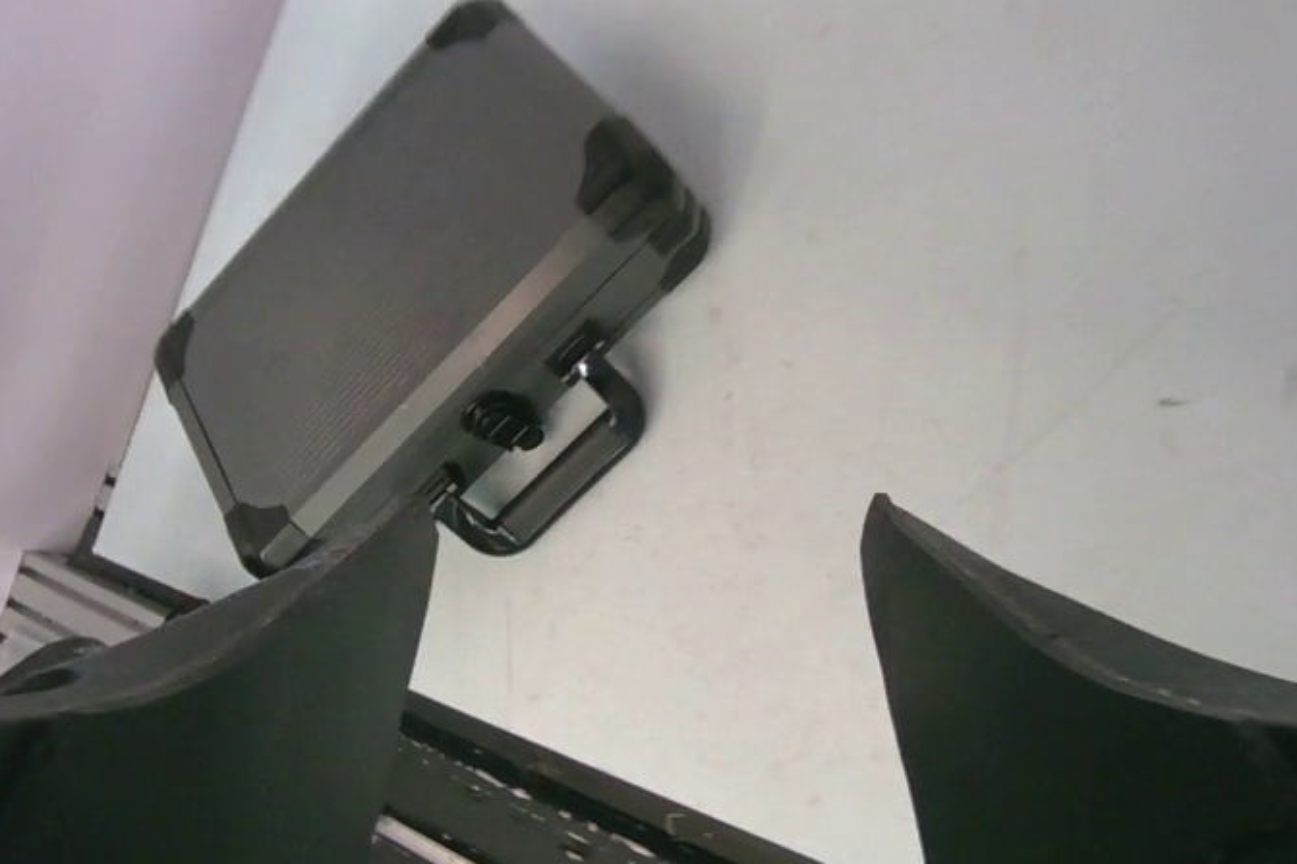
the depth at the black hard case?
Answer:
459 millimeters
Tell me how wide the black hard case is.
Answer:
327 millimeters
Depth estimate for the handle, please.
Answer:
497 millimeters
